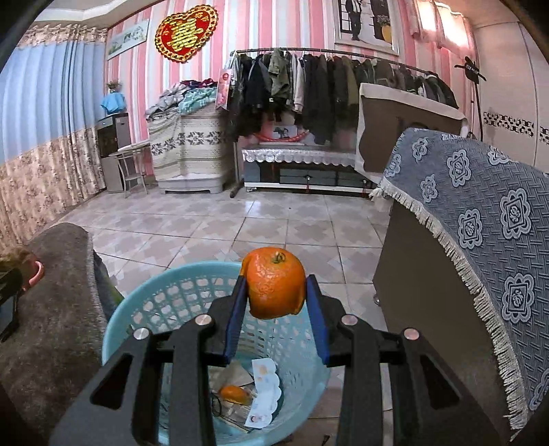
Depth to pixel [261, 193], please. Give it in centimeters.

Estimated at 193.1 cm.

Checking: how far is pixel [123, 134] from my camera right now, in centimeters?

Around 199.3 cm.

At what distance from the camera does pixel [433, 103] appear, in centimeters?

114.2 cm from the camera.

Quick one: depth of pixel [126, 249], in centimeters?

I'd say 114.7 cm.

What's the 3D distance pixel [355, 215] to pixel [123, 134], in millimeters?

Straight line: 2820 mm.

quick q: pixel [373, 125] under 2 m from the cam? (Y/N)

Y

